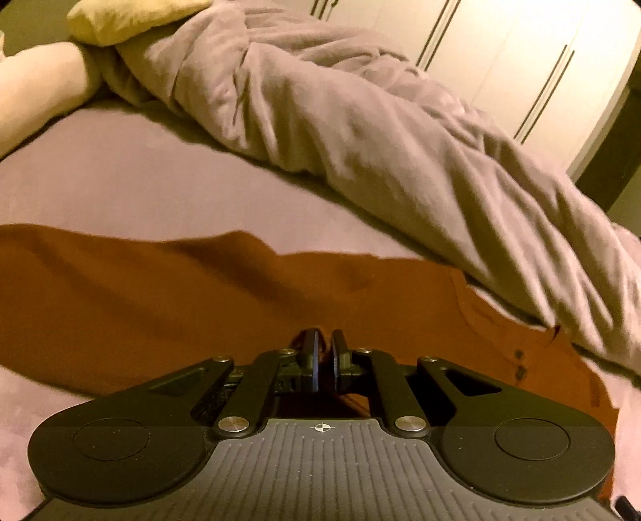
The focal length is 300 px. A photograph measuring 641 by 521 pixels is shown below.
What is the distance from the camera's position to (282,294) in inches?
8.46

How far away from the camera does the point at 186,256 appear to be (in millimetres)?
217

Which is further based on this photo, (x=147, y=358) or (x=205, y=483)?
(x=147, y=358)

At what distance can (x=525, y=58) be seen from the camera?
1246 millimetres

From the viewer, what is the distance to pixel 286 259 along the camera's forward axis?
249 mm

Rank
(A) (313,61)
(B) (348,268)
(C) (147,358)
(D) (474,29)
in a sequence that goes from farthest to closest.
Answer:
(D) (474,29) > (A) (313,61) > (B) (348,268) > (C) (147,358)

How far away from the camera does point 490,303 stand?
30.9 cm

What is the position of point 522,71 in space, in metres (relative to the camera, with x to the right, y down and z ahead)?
(1.293, -1.257, 1.311)

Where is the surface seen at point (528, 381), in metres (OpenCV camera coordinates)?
(0.214, 0.123, 0.241)

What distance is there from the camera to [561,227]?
1.059 feet

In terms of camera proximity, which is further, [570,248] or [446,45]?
[446,45]

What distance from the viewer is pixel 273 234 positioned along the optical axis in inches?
11.16

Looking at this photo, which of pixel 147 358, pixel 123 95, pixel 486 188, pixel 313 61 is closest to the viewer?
pixel 147 358

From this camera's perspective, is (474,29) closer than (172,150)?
No

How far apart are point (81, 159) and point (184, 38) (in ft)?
0.73

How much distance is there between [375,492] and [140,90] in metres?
0.55

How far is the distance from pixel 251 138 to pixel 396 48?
50.9 centimetres

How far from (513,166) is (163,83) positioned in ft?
1.71

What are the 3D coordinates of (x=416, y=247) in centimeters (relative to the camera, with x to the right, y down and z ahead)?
(11.0, -2.0, 34.5)

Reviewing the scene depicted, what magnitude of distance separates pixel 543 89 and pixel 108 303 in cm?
229.1

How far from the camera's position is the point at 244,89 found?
0.33 metres

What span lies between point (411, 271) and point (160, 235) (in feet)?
0.79

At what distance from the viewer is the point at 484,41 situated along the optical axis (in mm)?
1302
